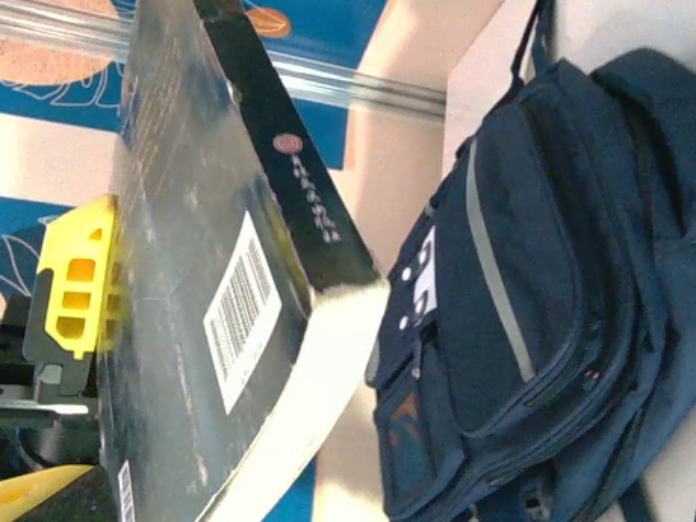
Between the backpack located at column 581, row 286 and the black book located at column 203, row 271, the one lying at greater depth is the backpack.
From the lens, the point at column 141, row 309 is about 0.195m away.
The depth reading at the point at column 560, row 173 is 0.362m.
